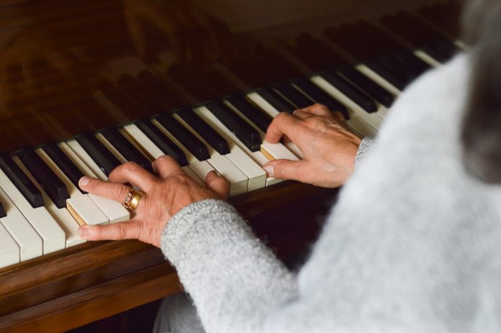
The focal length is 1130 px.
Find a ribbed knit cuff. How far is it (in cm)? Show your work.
Position in the image: (188, 222)
Edge pixels: (160, 246), (220, 200)
Size in pixels = √((220 - 160)² + (246 - 200)²) = 76 px
True size ≈ 6.4 cm
Depth = focal length × true size / size in pixels = 1130 × 6.4 / 76 = 95.2 cm
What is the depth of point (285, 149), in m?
1.121
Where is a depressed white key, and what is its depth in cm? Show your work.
Position in the image: (59, 215)
Edge pixels: (22, 165), (80, 243)
Size in pixels = √((80 - 22)² + (243 - 165)²) = 97 px
True size ≈ 8.6 cm
Depth = focal length × true size / size in pixels = 1130 × 8.6 / 97 = 100.2 cm
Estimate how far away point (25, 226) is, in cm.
97.4
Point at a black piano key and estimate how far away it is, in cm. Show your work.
Position in the image: (319, 96)
Edge pixels: (293, 79), (349, 116)
Size in pixels = √((349 - 293)² + (116 - 79)²) = 67 px
True size ≈ 7.3 cm
Depth = focal length × true size / size in pixels = 1130 × 7.3 / 67 = 123.1 cm
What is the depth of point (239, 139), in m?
1.130
